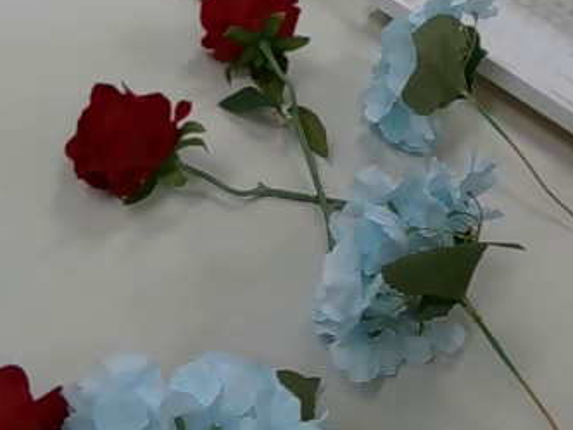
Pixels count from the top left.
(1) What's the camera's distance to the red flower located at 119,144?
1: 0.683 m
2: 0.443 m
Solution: 2
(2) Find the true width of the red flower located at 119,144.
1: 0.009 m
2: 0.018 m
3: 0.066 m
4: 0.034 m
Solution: 3
